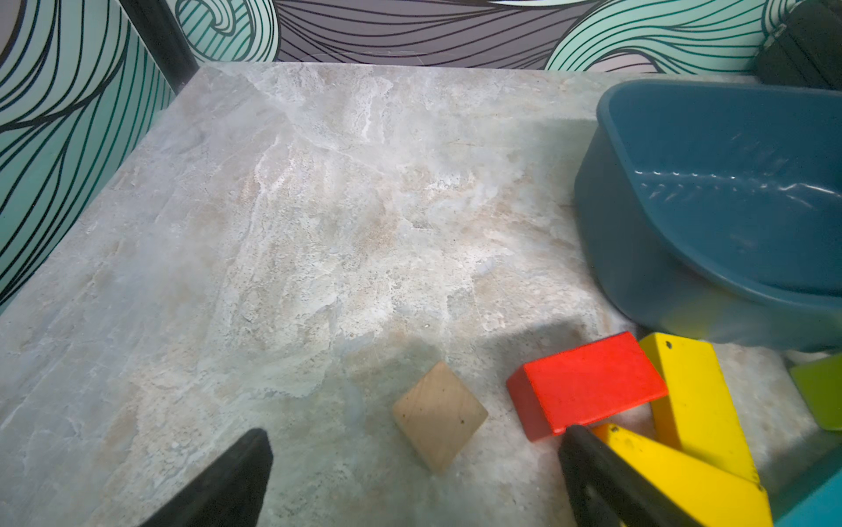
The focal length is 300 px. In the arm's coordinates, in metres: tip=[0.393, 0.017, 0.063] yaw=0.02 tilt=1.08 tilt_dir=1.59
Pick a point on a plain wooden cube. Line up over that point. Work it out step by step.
Plain wooden cube: pixel (440, 415)
Where the gripper would land: (416, 441)
Gap right in the image: about 0.009 m
Gap up in the image: about 0.009 m
Image right, in the arm's axes = (cos(yaw), sin(yaw)) = (cos(0.02), sin(0.02)) = (1.000, 0.020)
Image up, in the arm's axes = (-sin(yaw), cos(yaw)) = (-0.020, 1.000)
Move = gap right * image right + gap up * image up = 0.009 * (1.000, 0.020) + 0.009 * (-0.020, 1.000) = (0.009, 0.009) m
New position = tip + move = (0.393, 0.017) + (0.009, 0.009) = (0.402, 0.026) m
Distance to move = sqrt(0.009^2 + 0.009^2) = 0.013 m
Already lined up (within 0.02 m)? 0.013 < 0.02, so yes
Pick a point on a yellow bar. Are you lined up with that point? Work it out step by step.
Yellow bar: pixel (674, 479)
Where the gripper would land: (416, 441)
Gap right in the image: about 0.095 m
Gap up in the image: about -0.011 m
Image right, in the arm's axes = (cos(yaw), sin(yaw)) = (cos(0.02), sin(0.02)) = (1.000, 0.020)
Image up, in the arm's axes = (-sin(yaw), cos(yaw)) = (-0.020, 1.000)
Move = gap right * image right + gap up * image up = 0.095 * (1.000, 0.020) + (-0.011) * (-0.020, 1.000) = (0.095, -0.009) m
New position = tip + move = (0.393, 0.017) + (0.095, -0.009) = (0.488, 0.008) m
Distance to move = sqrt(0.095^2 + (-0.009)^2) = 0.095 m
Lined up (within 0.02 m)? 0.095 >= 0.02, so no
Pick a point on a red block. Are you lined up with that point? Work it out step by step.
Red block: pixel (588, 382)
Where the gripper would land: (416, 441)
Gap right in the image: about 0.072 m
Gap up in the image: about 0.021 m
Image right, in the arm's axes = (cos(yaw), sin(yaw)) = (cos(0.02), sin(0.02)) = (1.000, 0.020)
Image up, in the arm's axes = (-sin(yaw), cos(yaw)) = (-0.020, 1.000)
Move = gap right * image right + gap up * image up = 0.072 * (1.000, 0.020) + 0.021 * (-0.020, 1.000) = (0.072, 0.022) m
New position = tip + move = (0.393, 0.017) + (0.072, 0.022) = (0.465, 0.039) m
Distance to move = sqrt(0.072^2 + 0.022^2) = 0.075 m
Lined up (within 0.02 m)? 0.075 >= 0.02, so no
